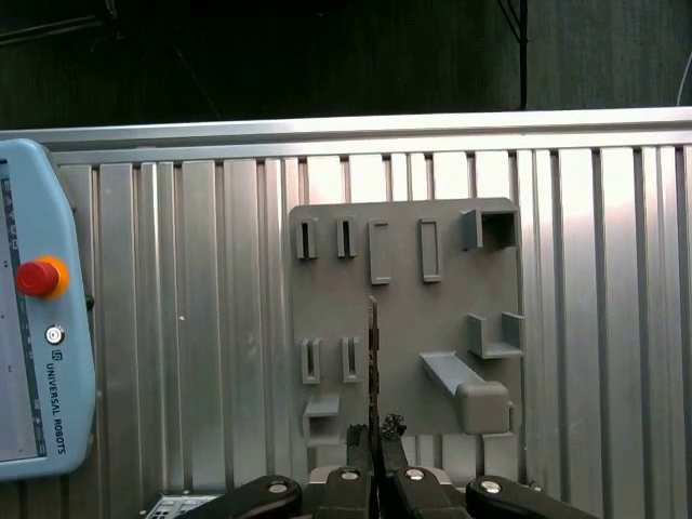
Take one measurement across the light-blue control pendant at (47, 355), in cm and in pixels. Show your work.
Real size ≈ 27.7 cm
Edge pixels: (47, 155), (47, 475)
Size in pixels = 475 - 155 = 320 px
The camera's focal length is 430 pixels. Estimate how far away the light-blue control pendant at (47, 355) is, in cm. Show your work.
Depth = focal length × real size / size in pixels = 430 × 27.7 / 320 = 37.2 cm
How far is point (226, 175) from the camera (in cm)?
40.4
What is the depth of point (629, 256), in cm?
39.9
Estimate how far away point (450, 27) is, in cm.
121.6
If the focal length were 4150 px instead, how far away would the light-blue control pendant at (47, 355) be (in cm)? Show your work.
Depth = focal length × real size / size in pixels = 4150 × 27.7 / 320 = 359.2 cm
